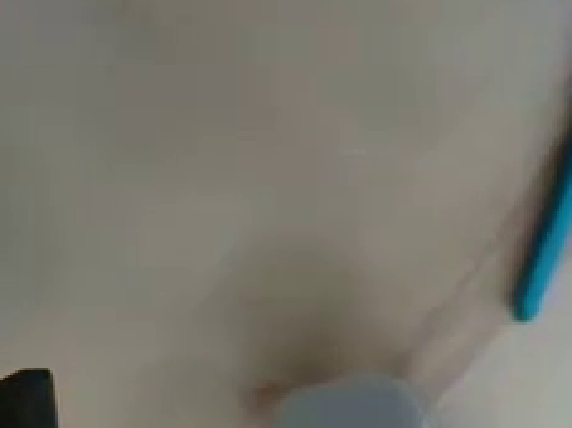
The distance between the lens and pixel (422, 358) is 6in.
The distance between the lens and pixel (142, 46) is 4in.
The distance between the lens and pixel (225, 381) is 5in.
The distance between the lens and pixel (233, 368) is 5in.
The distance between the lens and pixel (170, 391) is 5in.
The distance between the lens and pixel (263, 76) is 4in.
